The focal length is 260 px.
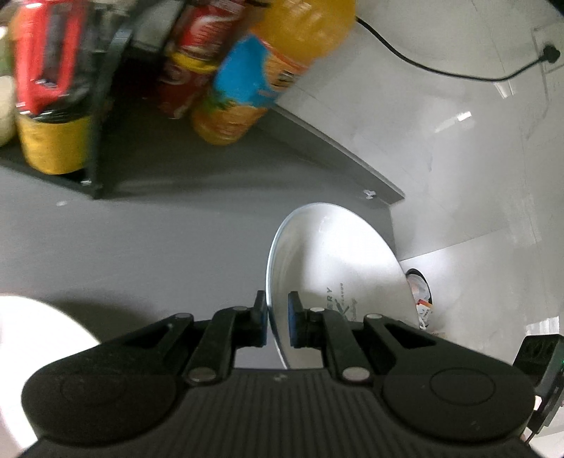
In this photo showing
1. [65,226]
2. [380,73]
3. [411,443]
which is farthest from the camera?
[380,73]

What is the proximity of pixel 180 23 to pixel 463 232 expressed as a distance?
1006mm

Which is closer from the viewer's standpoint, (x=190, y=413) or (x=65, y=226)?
(x=190, y=413)

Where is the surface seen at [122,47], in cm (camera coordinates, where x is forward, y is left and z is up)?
(9.5, 8.4, 9.9)

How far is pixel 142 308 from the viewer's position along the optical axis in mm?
231

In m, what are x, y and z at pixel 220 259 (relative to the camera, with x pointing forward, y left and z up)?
(0.302, 0.070, -0.029)

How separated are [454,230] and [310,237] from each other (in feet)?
2.746

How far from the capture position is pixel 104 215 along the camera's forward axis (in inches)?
9.02

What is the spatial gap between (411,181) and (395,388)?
1.920 feet

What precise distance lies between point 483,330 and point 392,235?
0.634 meters

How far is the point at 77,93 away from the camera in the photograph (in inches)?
5.03

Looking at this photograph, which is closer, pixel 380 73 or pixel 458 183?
pixel 380 73

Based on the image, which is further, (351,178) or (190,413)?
(351,178)

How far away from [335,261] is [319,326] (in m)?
0.114

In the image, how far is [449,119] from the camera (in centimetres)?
35.5

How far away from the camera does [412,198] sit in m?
0.616

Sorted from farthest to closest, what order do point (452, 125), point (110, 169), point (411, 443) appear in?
point (452, 125)
point (110, 169)
point (411, 443)

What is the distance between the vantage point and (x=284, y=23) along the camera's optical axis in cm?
18.6

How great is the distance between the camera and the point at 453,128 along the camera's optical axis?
0.373m

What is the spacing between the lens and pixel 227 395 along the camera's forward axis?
0.051 meters

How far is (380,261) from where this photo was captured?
225mm

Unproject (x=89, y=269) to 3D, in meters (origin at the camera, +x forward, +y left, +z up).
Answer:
(0.206, 0.186, -0.034)

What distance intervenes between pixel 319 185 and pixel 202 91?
0.259m
